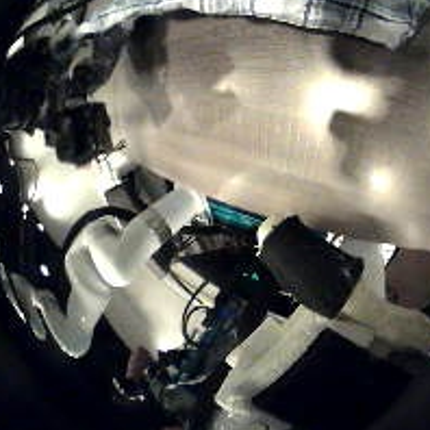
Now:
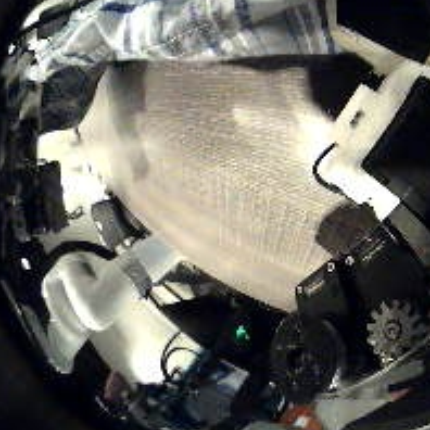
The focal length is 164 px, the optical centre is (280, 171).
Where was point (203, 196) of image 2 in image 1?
[220, 128]
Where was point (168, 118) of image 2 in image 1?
[188, 72]
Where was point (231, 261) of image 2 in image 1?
[241, 179]
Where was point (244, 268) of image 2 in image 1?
[253, 182]
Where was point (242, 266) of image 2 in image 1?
[251, 180]
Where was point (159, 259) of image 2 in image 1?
[178, 208]
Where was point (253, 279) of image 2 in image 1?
[257, 190]
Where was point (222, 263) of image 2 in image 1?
[233, 183]
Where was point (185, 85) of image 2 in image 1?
[201, 47]
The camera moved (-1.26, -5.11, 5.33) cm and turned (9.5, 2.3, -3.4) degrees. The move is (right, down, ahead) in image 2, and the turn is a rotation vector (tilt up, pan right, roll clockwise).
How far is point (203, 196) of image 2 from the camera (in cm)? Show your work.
Same point in image 1: (220, 128)
Lens distortion: too large to triangulate
Depth by eye ~ 13.1 cm
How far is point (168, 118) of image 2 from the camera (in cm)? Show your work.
Same point in image 1: (188, 72)
Lens distortion: too large to triangulate
Depth by eye ~ 12.1 cm
